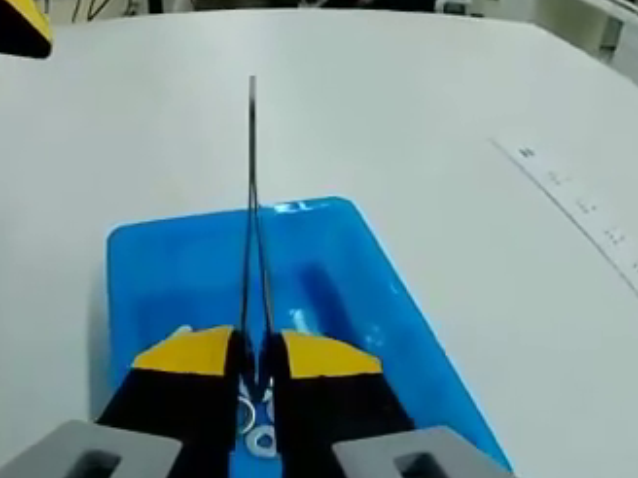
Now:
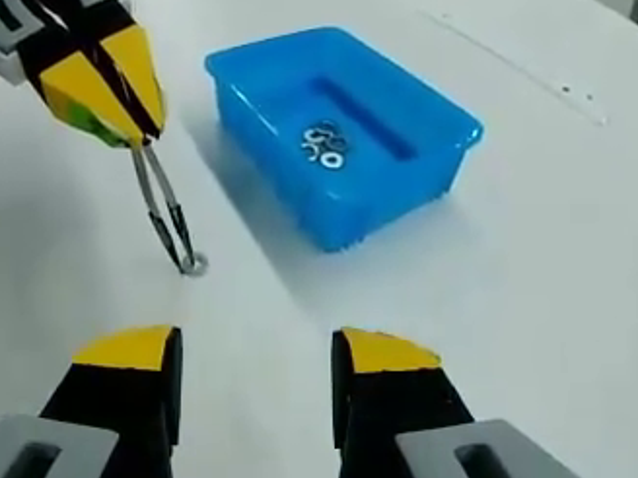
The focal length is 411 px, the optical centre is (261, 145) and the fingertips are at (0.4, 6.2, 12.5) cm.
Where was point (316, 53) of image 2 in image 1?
[313, 232]
